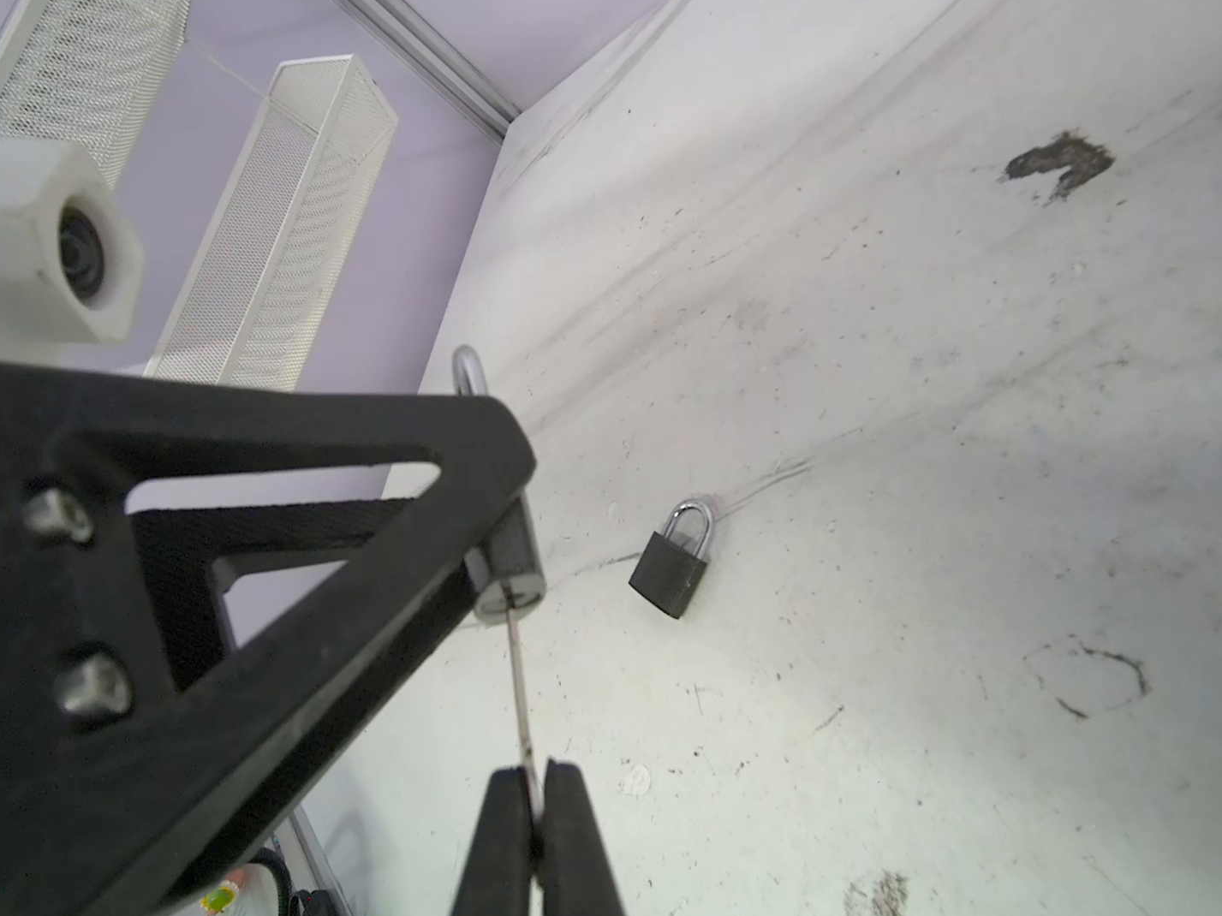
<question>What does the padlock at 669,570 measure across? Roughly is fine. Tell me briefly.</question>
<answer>Approximately 3 centimeters.</answer>
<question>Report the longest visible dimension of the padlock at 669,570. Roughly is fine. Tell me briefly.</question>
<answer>Around 5 centimeters long.</answer>
